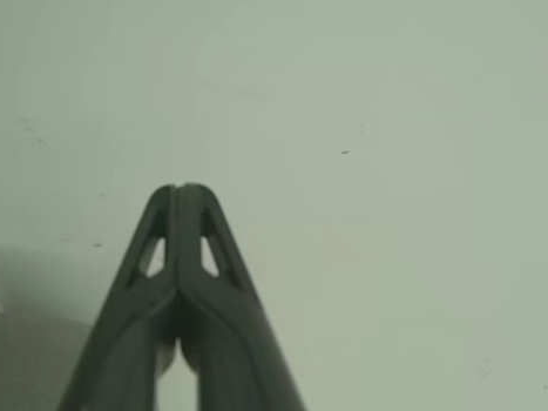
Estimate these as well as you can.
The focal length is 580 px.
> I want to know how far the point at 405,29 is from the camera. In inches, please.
24.5 inches
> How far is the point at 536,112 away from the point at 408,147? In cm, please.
14.0 centimeters
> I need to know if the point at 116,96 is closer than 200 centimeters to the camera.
Yes
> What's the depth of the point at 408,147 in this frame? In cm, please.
70.9 centimeters
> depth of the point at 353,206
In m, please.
0.754 meters
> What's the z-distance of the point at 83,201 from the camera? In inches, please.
27.8 inches
